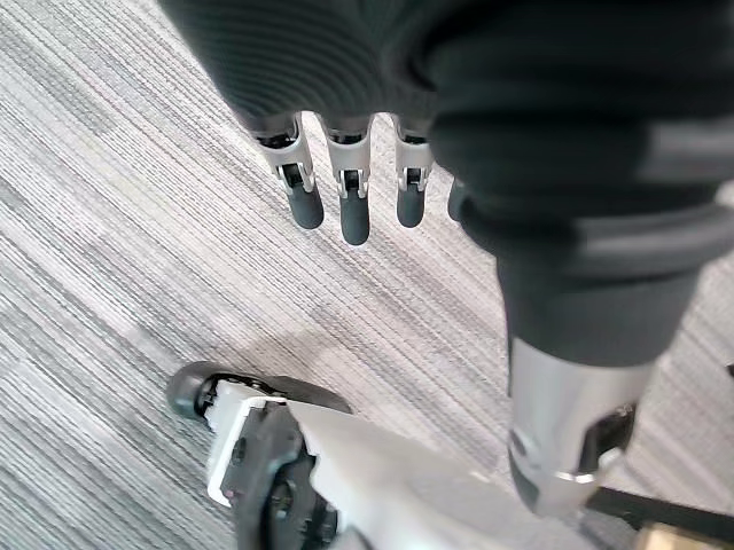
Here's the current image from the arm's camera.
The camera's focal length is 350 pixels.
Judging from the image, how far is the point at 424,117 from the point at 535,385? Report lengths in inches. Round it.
approximately 2 inches
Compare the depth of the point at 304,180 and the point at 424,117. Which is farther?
the point at 304,180
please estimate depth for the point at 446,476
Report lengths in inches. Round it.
approximately 5 inches
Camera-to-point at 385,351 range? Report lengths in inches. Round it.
approximately 19 inches
